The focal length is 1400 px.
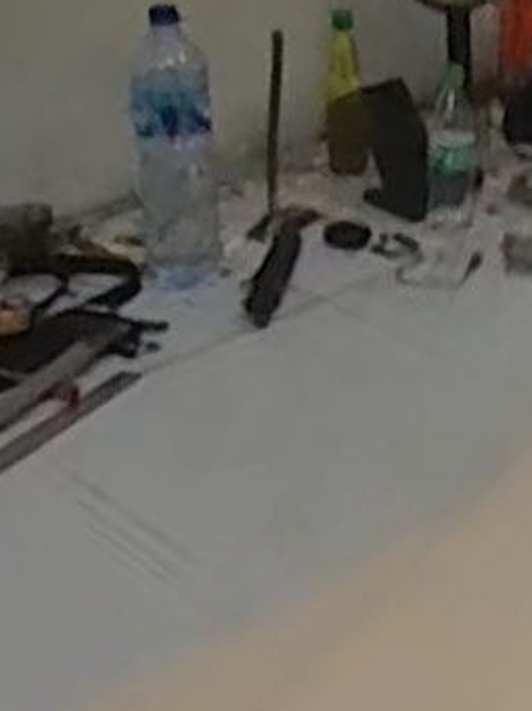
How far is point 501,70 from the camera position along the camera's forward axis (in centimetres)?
209.7

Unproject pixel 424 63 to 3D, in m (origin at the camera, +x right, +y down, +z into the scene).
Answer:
(0.217, -0.402, 1.906)

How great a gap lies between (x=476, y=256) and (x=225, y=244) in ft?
0.96

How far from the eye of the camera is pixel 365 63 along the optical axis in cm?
190.4

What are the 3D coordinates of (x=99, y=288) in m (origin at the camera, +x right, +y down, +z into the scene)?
(-0.184, -0.075, 1.577)

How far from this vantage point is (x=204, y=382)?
1375 mm

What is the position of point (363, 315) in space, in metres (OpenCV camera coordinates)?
(0.104, -0.043, 1.493)

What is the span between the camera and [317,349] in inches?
56.52

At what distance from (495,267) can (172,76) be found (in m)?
0.42

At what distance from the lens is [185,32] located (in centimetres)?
147.9

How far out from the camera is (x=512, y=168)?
1.82m

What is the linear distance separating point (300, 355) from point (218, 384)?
100mm

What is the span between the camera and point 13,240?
161.8cm

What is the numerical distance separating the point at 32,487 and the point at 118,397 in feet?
0.44

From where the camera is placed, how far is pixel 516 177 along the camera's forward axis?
178.4cm

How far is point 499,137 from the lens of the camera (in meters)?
1.94
